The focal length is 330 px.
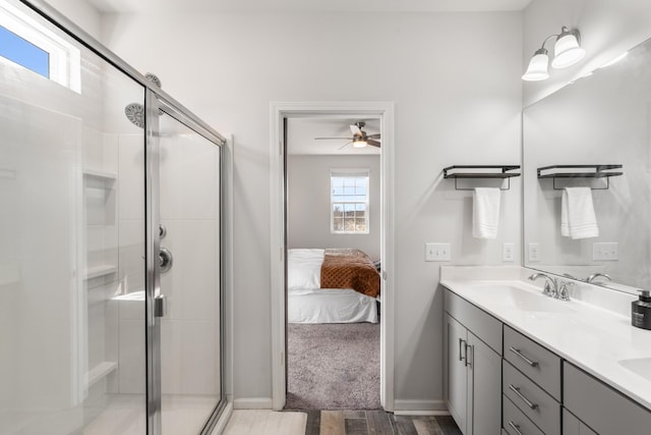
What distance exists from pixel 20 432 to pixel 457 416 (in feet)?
6.62

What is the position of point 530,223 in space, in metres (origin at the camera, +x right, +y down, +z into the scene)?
(1.34, 0.04, 2.13)

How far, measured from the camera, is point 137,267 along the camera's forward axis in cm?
124

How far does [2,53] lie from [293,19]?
178 cm

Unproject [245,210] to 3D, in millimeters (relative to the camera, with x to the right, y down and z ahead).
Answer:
(-543, -48, 2213)

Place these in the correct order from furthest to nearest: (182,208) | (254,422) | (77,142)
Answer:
(254,422) > (182,208) > (77,142)

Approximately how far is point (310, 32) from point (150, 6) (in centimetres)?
105

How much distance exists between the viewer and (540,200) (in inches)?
79.8

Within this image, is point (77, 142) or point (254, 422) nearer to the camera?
point (77, 142)

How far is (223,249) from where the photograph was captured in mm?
2158

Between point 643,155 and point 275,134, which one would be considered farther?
point 275,134

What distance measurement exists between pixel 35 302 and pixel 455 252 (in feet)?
7.02

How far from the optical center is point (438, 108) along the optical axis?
7.20ft

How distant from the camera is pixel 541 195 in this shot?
202 centimetres

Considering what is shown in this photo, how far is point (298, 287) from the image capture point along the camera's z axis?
12.7 feet

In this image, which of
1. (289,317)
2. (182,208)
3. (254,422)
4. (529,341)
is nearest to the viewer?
(529,341)

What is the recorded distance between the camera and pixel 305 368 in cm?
280

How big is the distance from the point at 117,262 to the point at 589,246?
2.16m

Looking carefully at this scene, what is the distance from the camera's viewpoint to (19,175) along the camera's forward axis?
84cm

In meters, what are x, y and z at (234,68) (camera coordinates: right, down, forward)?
(-0.61, -1.00, 2.19)

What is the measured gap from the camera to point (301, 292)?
3904 millimetres

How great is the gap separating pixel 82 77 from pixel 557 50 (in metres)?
2.17
